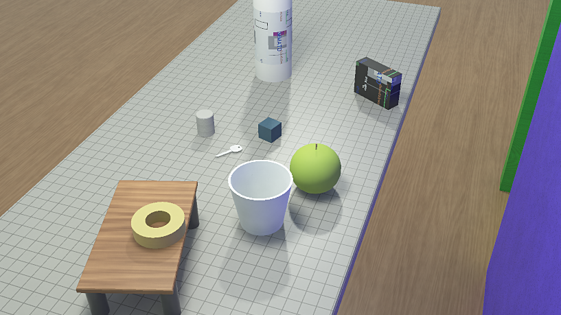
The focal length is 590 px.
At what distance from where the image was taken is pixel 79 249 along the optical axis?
820 mm

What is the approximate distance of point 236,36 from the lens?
1.376 meters

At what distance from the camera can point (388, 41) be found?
135.0 cm

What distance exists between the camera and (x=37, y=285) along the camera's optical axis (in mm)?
769

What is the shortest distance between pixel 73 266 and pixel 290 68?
608mm

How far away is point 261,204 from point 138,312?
0.208m

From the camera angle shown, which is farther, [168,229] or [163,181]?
[163,181]

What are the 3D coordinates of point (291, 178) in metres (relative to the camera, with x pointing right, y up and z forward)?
(0.015, -0.030, 0.819)

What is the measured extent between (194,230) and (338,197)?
22.6 cm

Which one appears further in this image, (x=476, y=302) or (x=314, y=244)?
(x=476, y=302)

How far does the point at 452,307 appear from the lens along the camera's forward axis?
1852 mm

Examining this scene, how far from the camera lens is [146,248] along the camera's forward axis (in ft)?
2.396

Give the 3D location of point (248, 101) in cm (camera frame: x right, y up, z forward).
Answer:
(-6.3, 10.9, 113.9)

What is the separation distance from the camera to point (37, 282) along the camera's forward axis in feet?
2.535

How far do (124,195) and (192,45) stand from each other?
606 mm

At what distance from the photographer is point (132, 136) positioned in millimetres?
1044

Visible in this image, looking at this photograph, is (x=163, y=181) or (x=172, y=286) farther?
(x=163, y=181)

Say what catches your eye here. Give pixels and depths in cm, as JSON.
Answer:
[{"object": "cube", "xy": [270, 130], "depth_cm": 100.9}, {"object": "key", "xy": [232, 149], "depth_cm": 100.3}, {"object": "cup", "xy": [259, 187], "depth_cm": 87.1}, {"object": "cylinder", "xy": [205, 123], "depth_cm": 102.1}]
